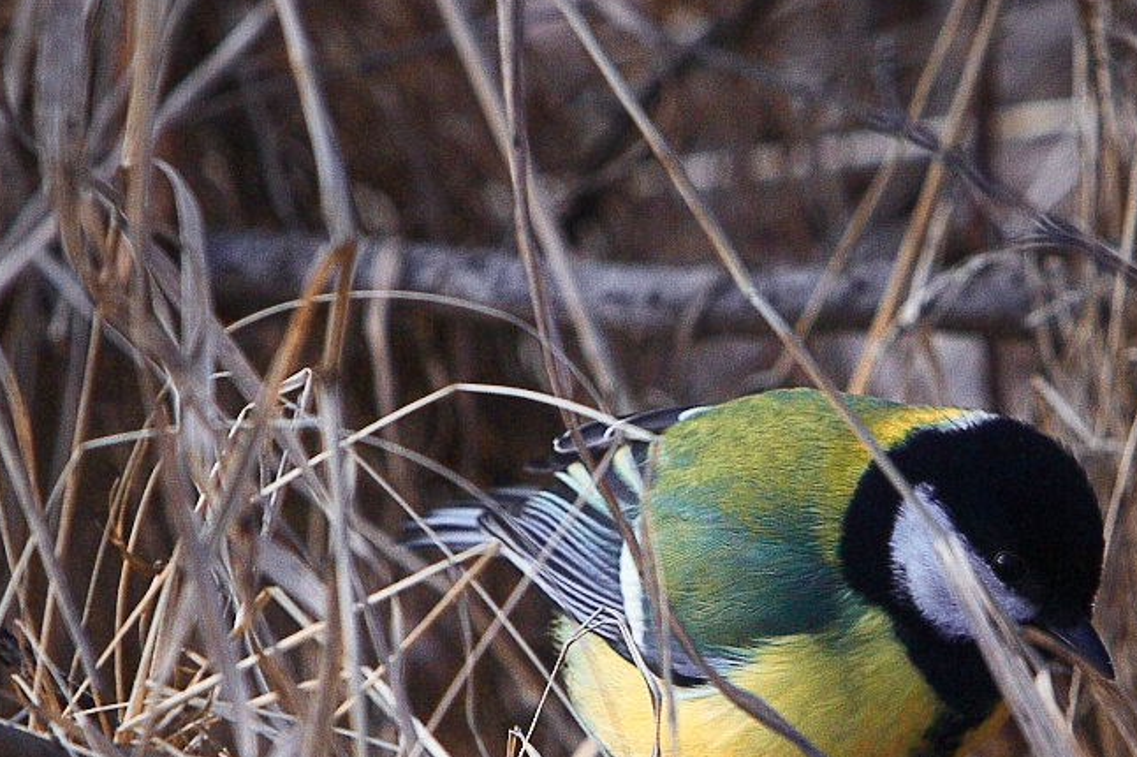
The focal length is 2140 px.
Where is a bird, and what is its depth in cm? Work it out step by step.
Location: (796, 604)
Endpoints: (409, 541), (1088, 617)
Span in the image = √((1088 − 409)² + (617 − 541)²) = 683 px
Real span ≈ 10.3 cm
Depth = focal length × real span / span in the image = 2140 × 10.3 / 683 = 32.3 cm
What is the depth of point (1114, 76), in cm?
34.3
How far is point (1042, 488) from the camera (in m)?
0.302
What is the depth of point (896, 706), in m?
0.317
